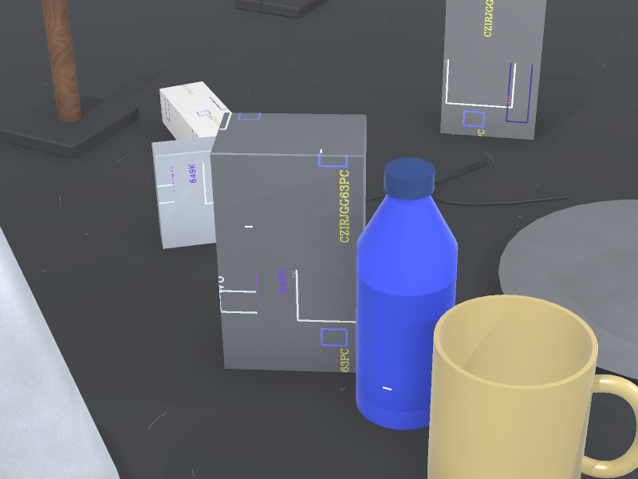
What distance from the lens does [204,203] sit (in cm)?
91.7

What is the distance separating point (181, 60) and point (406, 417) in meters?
0.692

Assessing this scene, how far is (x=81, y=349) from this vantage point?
81.0 centimetres

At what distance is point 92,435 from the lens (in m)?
0.413

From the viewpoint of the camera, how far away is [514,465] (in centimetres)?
62.2

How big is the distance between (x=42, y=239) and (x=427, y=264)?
1.331 feet

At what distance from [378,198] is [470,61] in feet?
0.584

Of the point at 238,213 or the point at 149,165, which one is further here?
the point at 149,165

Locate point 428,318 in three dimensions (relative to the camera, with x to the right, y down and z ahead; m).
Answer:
(0.067, 0.048, 0.687)

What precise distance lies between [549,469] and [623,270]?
0.298m

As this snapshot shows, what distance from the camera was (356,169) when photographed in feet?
2.302

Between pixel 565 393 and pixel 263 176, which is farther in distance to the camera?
pixel 263 176

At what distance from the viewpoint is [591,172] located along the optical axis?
1041 millimetres

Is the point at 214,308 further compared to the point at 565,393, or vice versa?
the point at 214,308

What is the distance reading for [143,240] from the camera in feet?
3.093

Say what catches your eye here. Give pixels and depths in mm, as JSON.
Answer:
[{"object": "mug", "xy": [517, 416], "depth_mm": 605}, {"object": "bottle", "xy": [402, 297], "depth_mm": 677}]

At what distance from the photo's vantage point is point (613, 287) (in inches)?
34.04

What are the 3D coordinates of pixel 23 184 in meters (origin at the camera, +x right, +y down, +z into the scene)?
(-0.271, -0.050, 1.033)
